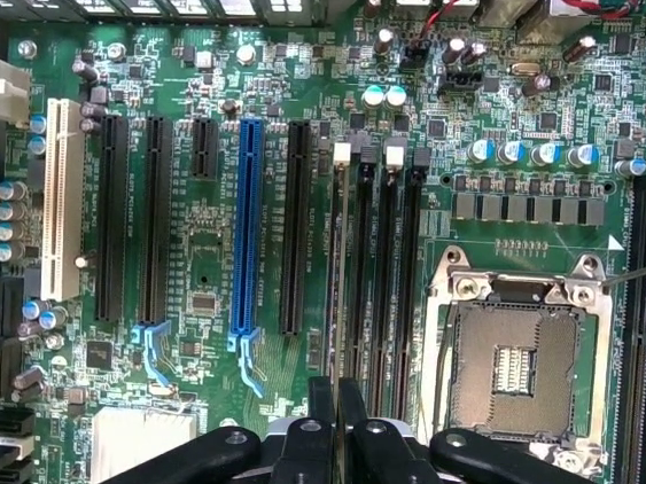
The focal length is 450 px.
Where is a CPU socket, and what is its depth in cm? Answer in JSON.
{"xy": [516, 368], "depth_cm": 19.2}
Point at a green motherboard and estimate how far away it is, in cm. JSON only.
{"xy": [201, 251], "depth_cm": 20.2}
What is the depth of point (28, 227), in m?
0.205
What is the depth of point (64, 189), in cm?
19.1
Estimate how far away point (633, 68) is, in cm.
18.6
